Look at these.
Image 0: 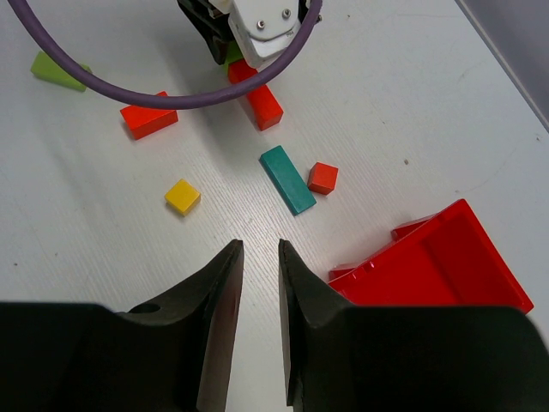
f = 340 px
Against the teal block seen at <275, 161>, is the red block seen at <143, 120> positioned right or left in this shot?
left
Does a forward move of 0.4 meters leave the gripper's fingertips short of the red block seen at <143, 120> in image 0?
nope
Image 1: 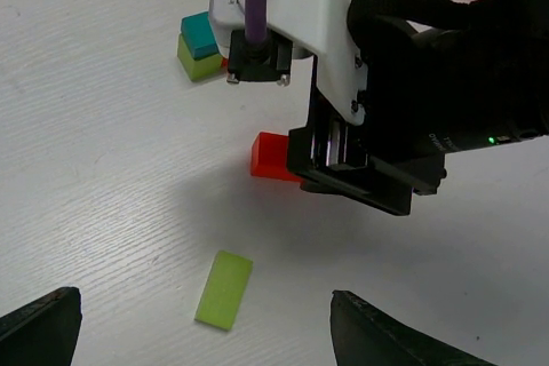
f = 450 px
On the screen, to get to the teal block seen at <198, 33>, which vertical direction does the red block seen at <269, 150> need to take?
up
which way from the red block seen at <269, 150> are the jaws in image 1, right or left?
left
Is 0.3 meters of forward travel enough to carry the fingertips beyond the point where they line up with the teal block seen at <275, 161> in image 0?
yep
